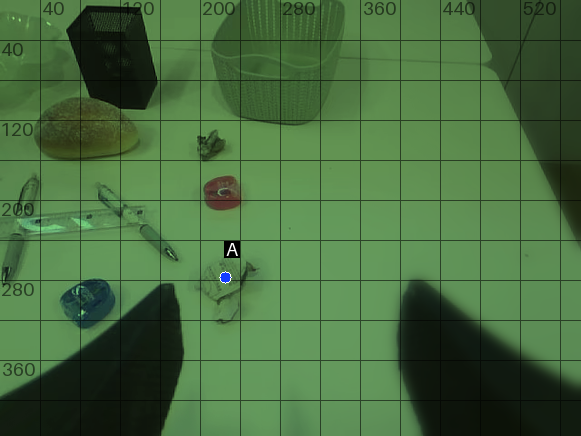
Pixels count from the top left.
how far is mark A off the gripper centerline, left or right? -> left by 5.3 cm
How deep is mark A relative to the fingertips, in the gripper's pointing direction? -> about 24.1 cm
